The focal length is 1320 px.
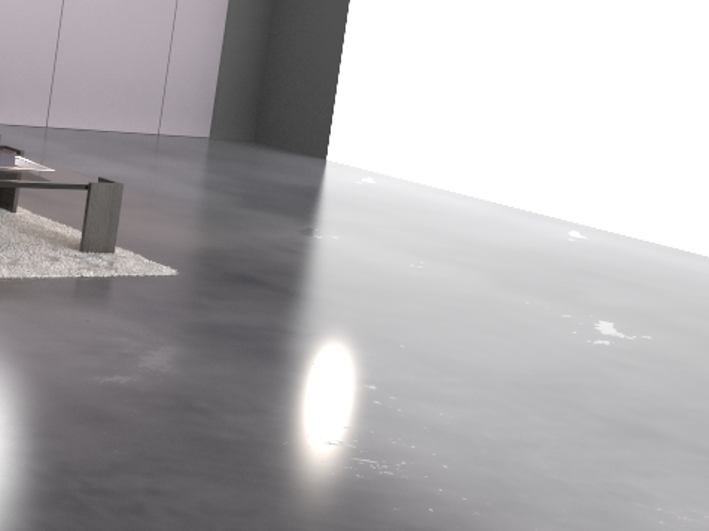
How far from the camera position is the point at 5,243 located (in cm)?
486

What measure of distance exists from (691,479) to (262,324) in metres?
1.44

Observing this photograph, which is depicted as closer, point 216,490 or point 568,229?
point 216,490

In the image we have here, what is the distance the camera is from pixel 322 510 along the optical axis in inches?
110

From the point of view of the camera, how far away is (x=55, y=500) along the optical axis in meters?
2.59

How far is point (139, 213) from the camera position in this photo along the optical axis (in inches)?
241

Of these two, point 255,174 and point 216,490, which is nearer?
point 216,490

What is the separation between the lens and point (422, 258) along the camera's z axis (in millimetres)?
6168

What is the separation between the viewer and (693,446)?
3.78m

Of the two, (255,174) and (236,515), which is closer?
(236,515)

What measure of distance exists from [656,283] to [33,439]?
4223mm

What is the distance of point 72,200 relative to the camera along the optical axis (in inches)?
244

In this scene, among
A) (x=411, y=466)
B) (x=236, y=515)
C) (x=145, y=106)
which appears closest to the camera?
(x=236, y=515)

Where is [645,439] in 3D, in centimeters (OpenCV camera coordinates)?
(77, 46, 377)

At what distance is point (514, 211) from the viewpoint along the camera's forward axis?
8528mm

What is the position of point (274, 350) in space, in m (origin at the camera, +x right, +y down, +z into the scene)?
(-0.24, 0.25, 4.03)

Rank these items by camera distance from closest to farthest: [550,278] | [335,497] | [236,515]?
[236,515] < [335,497] < [550,278]

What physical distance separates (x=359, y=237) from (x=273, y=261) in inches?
42.1

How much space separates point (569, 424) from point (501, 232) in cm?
372

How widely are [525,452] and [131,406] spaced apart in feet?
3.24

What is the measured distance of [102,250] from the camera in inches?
196

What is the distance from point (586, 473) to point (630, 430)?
507mm

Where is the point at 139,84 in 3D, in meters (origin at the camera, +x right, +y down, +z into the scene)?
(-1.59, -1.34, 9.66)
